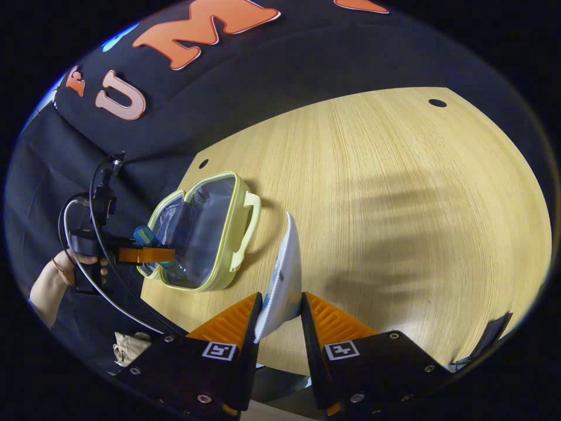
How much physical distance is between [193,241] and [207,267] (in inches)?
4.19

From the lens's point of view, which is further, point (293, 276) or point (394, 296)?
point (394, 296)

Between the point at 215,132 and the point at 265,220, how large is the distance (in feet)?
1.635

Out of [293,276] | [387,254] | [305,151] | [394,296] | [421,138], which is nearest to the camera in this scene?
[293,276]

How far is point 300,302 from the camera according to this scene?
13.2 cm

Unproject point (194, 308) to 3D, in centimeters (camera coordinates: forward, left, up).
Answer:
(34.6, 19.9, -25.6)

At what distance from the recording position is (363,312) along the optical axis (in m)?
0.203

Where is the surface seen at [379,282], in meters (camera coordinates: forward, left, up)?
(0.215, -0.137, -0.111)

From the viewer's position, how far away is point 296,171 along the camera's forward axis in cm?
39.8

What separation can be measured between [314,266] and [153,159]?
789 mm

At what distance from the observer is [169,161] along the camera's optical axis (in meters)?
0.684

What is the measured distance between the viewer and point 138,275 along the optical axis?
69.9 cm

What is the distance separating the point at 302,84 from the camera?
0.423 metres

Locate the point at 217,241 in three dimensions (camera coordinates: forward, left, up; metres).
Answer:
(0.406, 0.145, -0.080)

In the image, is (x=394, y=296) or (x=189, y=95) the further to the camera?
(x=189, y=95)

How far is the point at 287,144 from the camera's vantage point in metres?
0.464

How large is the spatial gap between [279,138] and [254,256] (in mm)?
371

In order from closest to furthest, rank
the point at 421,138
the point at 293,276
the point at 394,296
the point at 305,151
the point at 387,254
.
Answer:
the point at 293,276 → the point at 394,296 → the point at 387,254 → the point at 421,138 → the point at 305,151

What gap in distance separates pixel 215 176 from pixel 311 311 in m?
0.402

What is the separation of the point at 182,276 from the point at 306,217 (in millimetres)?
326

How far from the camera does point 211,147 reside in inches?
27.82

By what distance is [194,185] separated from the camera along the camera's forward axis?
1.586 feet

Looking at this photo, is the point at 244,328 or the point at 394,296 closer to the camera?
the point at 244,328
